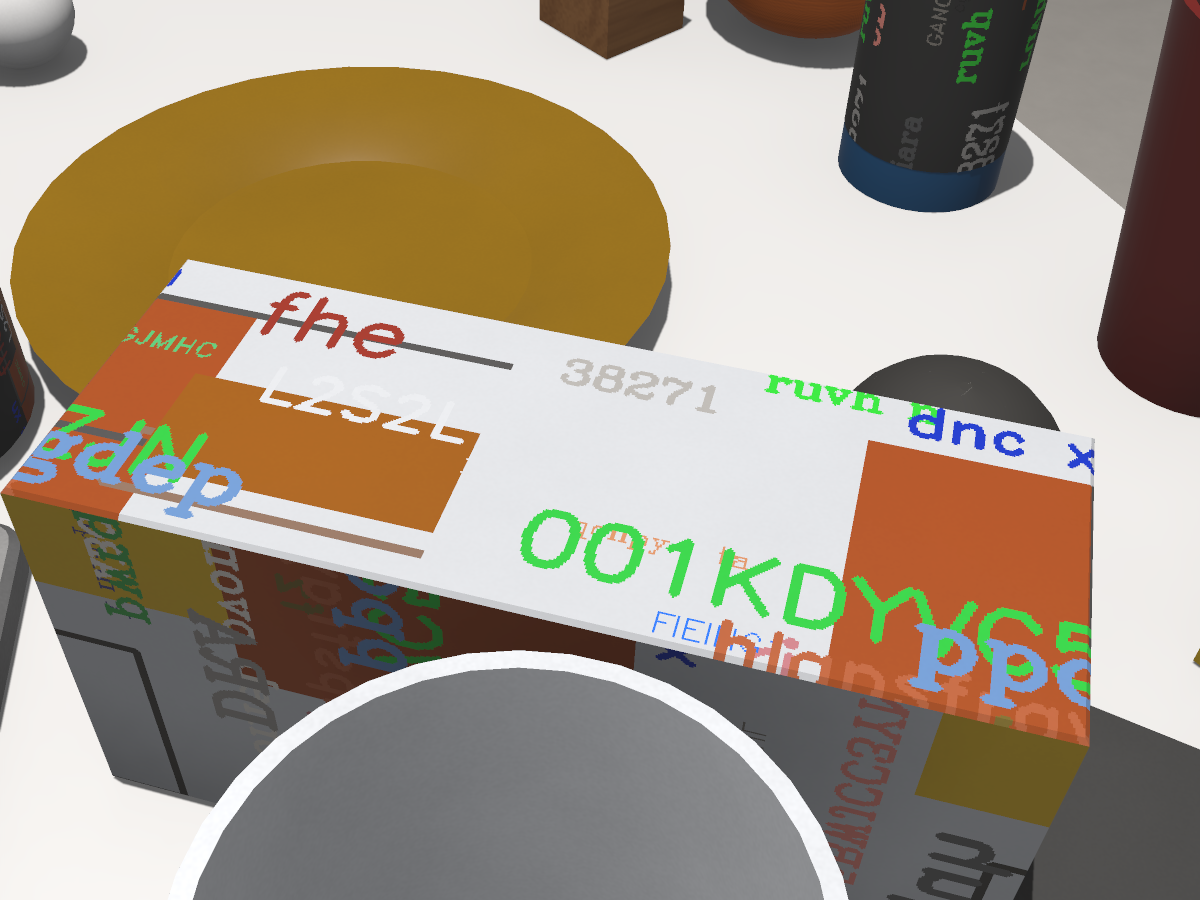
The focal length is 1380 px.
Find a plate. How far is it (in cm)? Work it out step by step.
Pixel: (347, 208)
Opposite edges: (14, 247), (655, 191)
Span in pixels = √((655 - 14)² + (247 - 191)²) = 643 px
Actual span ≈ 18.6 cm
Distance = focal length × actual span / span in pixels = 1380 × 18.6 / 643 = 39.9 cm
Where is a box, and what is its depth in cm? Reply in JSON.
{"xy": [578, 522], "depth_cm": 22.5}
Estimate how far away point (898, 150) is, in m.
0.430
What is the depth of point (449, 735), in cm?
19.9
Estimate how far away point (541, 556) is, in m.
0.220
